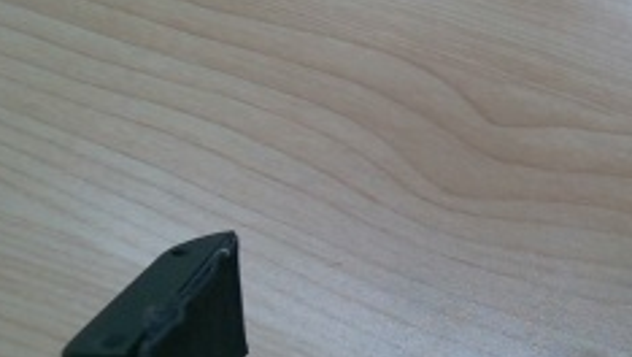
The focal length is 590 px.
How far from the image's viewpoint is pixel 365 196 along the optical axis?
5.74 inches

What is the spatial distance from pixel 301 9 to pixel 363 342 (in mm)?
108

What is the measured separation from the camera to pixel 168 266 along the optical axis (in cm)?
8.7

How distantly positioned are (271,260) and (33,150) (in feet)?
0.252

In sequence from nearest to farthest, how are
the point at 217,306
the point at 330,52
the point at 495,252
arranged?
the point at 217,306
the point at 495,252
the point at 330,52

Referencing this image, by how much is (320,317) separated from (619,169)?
8.2cm

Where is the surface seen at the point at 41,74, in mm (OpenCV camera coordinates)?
(-79, -30, 188)

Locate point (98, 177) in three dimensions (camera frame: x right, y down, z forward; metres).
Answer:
(-0.055, 0.000, 0.163)

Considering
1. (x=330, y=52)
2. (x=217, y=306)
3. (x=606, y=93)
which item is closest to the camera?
(x=217, y=306)

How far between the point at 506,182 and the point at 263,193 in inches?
2.39

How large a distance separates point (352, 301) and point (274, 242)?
25mm

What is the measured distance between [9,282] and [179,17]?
0.092 metres

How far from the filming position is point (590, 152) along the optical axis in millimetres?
142

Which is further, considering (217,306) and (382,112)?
(382,112)

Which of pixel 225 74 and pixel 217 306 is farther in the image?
pixel 225 74

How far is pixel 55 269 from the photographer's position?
0.488 ft

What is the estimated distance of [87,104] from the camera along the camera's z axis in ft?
0.586

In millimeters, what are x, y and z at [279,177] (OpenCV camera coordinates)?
(-9, 0, 153)

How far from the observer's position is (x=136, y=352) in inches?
2.60

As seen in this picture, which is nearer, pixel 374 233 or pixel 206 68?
pixel 374 233

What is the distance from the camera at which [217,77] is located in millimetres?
177

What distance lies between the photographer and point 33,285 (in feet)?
0.483

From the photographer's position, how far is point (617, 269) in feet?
0.406
